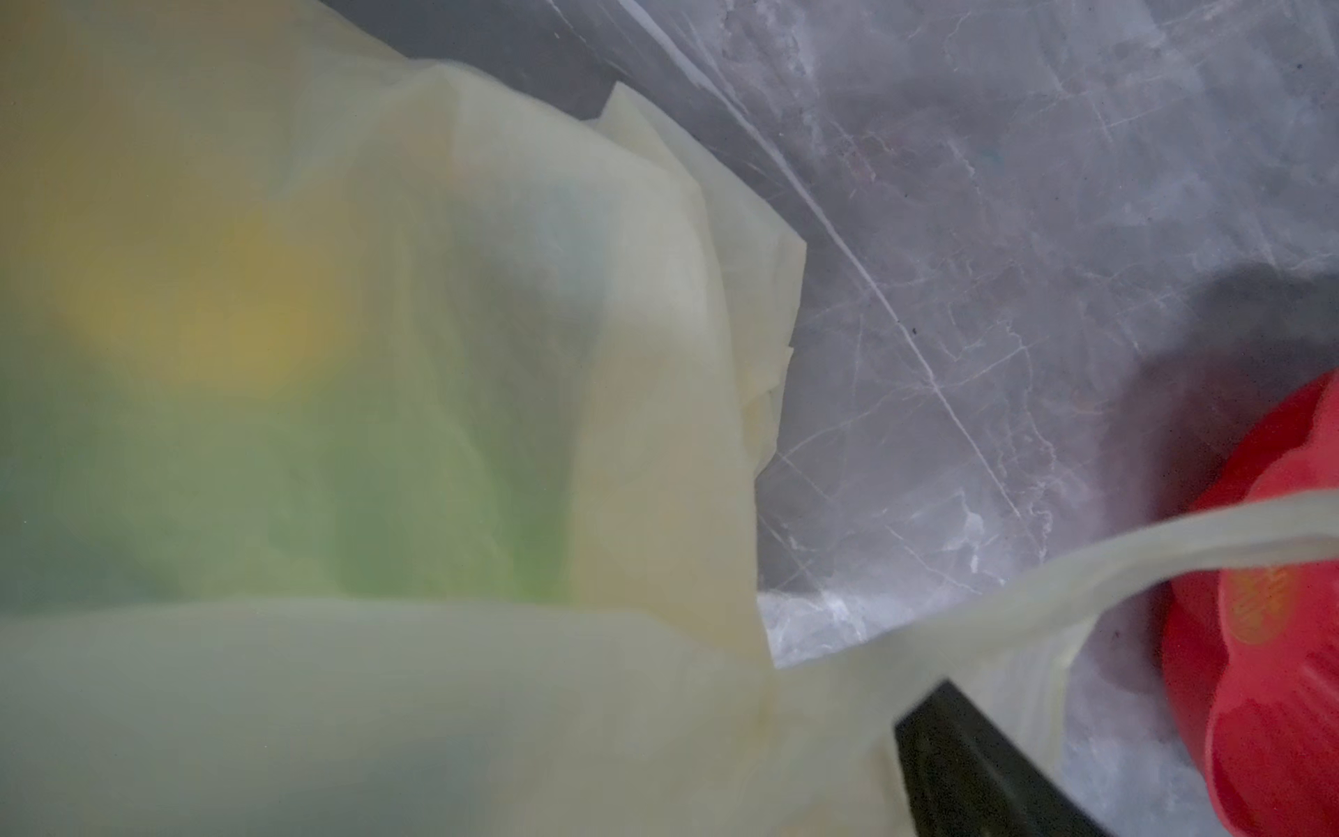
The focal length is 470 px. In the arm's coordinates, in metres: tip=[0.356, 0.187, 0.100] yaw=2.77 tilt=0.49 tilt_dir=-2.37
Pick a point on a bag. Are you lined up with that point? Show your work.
Bag: at (457, 658)
Spot straight below the gripper: (642, 543)
Error right in the picture ≈ -0.066 m
Error up in the picture ≈ -0.032 m
Picture right, in the arm's axes = (cos(yaw), sin(yaw)) = (cos(2.77), sin(2.77)) = (-0.932, 0.363)
Picture up, in the arm's axes = (-sin(yaw), cos(yaw)) = (-0.363, -0.932)
Move = error right · picture right + error up · picture up = -0.066 · (-0.932, 0.363) + (-0.032) · (-0.363, -0.932) = (0.073, 0.006) m
Goal = tip + move = (0.356, 0.187) + (0.073, 0.006) = (0.429, 0.193) m
Length of the move = √(0.073² + 0.006²) = 0.073 m
Lined up (within 0.02 m)? 0.073 ≥ 0.02, so no
